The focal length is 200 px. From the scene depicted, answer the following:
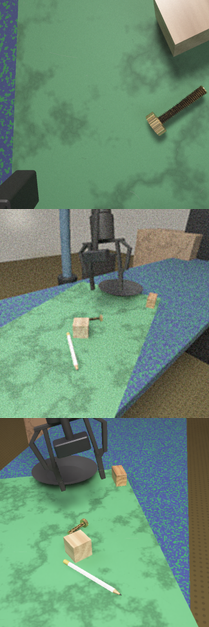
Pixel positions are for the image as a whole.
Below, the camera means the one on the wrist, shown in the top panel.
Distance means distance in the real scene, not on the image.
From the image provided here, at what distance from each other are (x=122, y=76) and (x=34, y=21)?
3.98 inches

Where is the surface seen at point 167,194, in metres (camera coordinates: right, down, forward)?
(0.053, 0.075, 0.167)

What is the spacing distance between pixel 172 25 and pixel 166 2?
0.052 feet

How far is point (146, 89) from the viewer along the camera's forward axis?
6.74 inches

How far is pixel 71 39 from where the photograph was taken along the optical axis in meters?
0.191

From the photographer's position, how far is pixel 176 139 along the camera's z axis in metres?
0.164

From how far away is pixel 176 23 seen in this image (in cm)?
12.8

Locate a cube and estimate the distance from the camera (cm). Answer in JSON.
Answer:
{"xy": [190, 22], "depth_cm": 12.6}

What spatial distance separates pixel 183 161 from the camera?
16.3 centimetres

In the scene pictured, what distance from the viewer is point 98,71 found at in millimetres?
184

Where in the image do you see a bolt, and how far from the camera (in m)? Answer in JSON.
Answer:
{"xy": [186, 101], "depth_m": 0.150}

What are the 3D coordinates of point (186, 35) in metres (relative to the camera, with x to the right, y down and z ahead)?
(0.052, -0.045, 0.127)

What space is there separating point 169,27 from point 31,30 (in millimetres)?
135

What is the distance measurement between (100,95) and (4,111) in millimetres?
101

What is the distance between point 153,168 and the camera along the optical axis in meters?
0.170

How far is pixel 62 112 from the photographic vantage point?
0.195m
